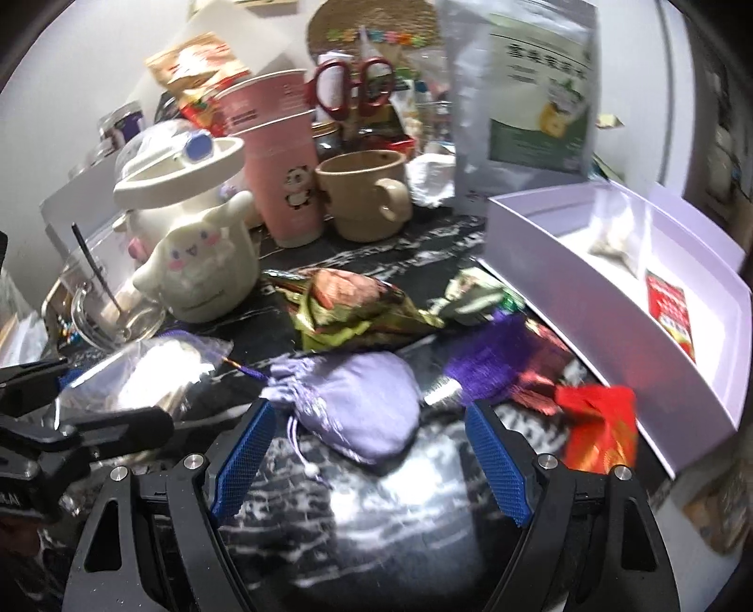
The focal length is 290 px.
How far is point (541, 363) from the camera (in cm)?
13.9
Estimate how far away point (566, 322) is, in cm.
15.5
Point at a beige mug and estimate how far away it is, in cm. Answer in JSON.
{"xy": [370, 205], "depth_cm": 23.6}
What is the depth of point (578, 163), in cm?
22.5
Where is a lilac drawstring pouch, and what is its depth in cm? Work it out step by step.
Pixel: (359, 402)
Edges: (338, 354), (343, 454)
Apparent size = √((343 − 338)² + (454 − 354)²) = 100 px
Actual size ≈ 4.9 cm
Distance from the camera = focal length × actual size / apparent size = 290 × 4.9 / 100 = 14.2 cm
